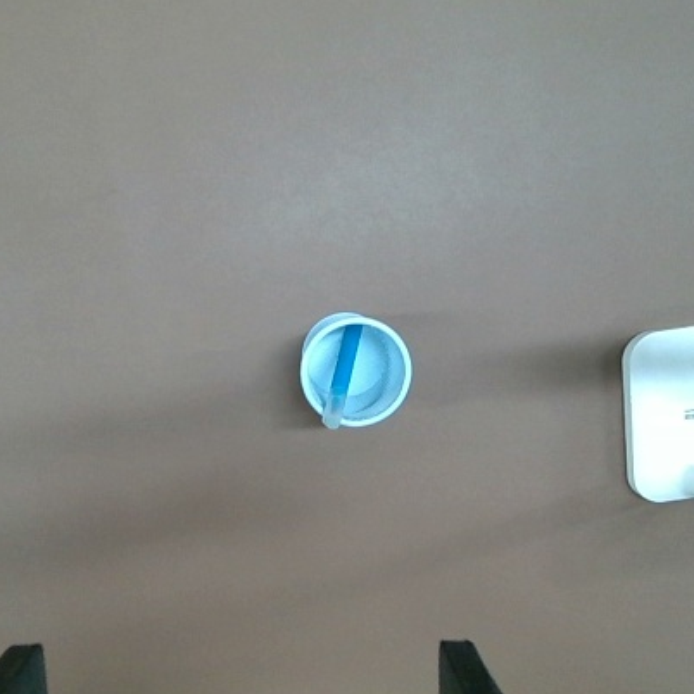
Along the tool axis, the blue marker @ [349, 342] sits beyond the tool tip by 0.426 m.
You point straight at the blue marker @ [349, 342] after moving 0.069 m to the right and 0.069 m up.
